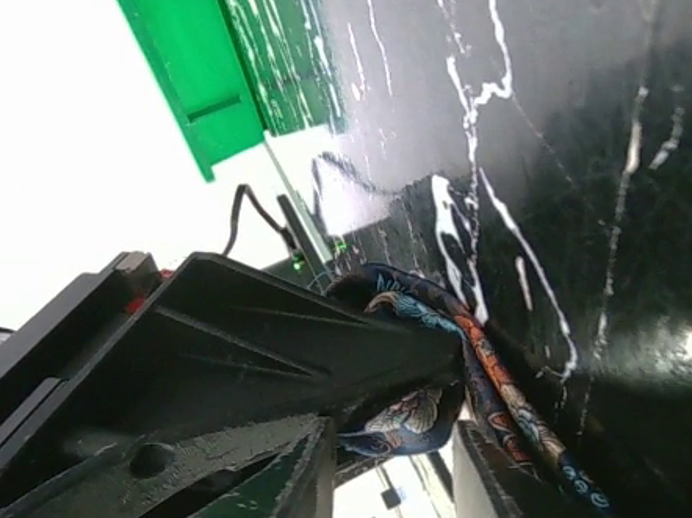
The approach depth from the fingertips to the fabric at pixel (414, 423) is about 0.008 metres.
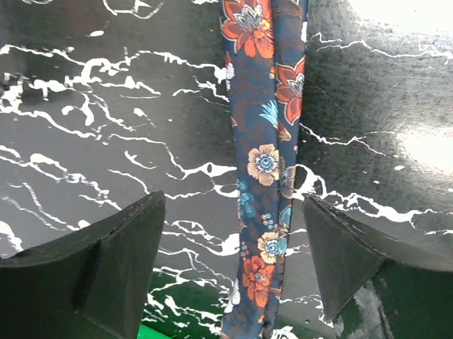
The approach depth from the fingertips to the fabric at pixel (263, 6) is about 0.076 metres.
